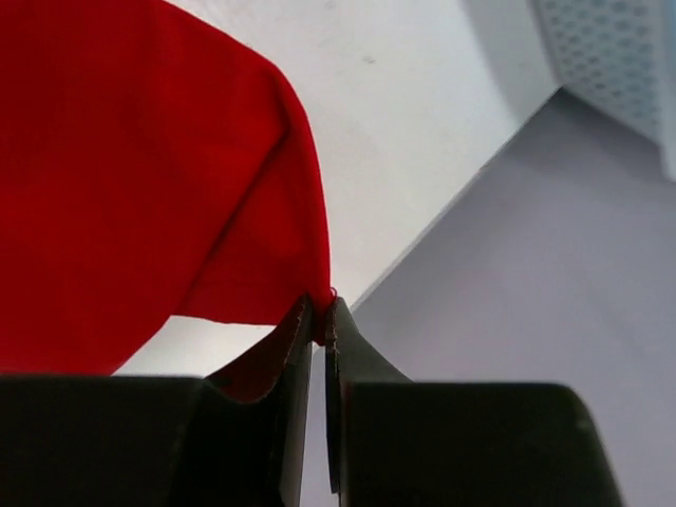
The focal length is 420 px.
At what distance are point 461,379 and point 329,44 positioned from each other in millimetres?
221

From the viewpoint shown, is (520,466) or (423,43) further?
(423,43)

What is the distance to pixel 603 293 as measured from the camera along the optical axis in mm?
252

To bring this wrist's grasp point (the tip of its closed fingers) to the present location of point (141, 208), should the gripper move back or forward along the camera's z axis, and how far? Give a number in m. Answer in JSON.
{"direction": "forward", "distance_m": 0.053}

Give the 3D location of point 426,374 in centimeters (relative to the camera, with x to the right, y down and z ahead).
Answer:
(6.2, 8.1, 29.2)

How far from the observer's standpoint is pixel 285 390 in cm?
7.1

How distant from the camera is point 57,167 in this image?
18.7 cm

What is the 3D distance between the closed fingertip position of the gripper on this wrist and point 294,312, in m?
0.022

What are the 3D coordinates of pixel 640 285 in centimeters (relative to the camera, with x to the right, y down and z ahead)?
(17.9, 1.5, 24.3)

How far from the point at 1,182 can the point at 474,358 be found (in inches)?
10.98

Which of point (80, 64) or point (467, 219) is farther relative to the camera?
point (467, 219)

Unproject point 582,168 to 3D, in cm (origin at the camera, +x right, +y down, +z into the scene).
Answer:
(17.9, -6.7, 30.0)

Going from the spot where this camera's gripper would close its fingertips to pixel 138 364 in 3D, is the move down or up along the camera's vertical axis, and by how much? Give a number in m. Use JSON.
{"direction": "down", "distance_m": 0.048}

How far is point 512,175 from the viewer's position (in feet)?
1.080

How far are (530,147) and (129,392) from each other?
1.169ft

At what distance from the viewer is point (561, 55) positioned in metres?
0.267

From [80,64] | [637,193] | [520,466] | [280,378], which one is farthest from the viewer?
[637,193]

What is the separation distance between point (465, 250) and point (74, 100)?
0.265 meters

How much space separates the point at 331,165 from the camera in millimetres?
253

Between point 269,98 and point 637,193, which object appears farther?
point 637,193

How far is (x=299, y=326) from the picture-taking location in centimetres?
11.2

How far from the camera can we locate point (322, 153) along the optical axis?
247mm

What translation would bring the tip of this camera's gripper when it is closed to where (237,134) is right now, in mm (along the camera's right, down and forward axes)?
(-40, -74, 40)

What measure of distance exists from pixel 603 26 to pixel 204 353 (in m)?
0.297

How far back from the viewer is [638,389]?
22.0 centimetres

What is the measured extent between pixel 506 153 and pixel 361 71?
15.4cm

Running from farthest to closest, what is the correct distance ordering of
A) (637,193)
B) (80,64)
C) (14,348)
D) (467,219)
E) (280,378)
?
1. (467,219)
2. (637,193)
3. (14,348)
4. (80,64)
5. (280,378)
